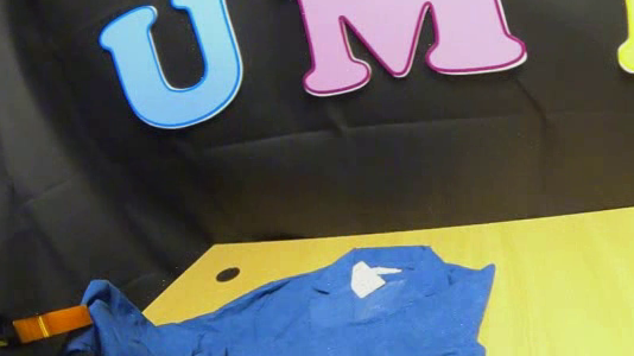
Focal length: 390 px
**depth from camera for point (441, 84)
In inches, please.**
approximately 22.3 in

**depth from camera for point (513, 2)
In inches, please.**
approximately 18.0 in

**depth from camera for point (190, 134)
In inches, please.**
approximately 30.3 in

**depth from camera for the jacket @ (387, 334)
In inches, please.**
approximately 16.9 in

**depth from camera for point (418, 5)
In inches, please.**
approximately 20.2 in

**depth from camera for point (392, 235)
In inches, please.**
approximately 29.0 in

